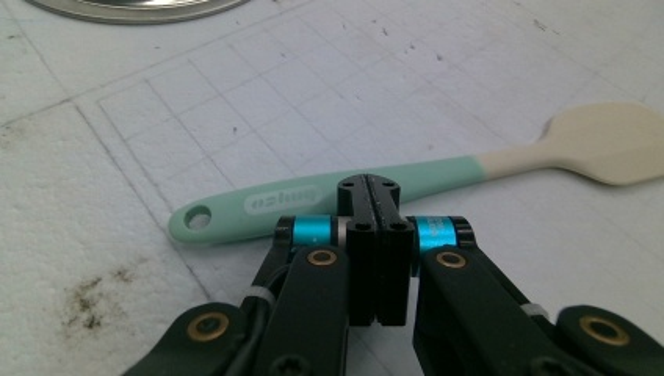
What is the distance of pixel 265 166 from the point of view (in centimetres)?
12.1

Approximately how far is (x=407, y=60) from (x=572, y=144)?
0.264 ft

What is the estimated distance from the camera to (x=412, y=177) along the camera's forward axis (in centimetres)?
11.0

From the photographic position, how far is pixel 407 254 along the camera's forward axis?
74 mm

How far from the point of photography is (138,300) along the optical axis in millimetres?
93

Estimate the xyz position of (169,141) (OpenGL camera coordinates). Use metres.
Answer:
(-0.059, 0.017, -0.122)

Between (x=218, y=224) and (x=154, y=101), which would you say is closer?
(x=218, y=224)

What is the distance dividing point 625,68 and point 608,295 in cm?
13.6

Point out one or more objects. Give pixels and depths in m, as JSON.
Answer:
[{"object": "mint-green handle", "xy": [313, 198], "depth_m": 0.099}, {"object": "cream blade", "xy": [605, 141], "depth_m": 0.146}]

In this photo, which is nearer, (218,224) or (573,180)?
(218,224)

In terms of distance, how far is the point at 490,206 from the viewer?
0.123 m

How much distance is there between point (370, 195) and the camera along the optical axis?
91 millimetres

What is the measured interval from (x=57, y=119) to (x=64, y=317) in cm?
7.3

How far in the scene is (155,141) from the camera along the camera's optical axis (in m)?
0.122

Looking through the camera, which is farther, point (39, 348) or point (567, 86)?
point (567, 86)

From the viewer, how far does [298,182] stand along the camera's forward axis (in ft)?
0.338

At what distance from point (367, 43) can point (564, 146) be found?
99mm

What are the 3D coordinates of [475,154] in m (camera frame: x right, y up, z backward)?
(0.057, 0.013, -0.135)
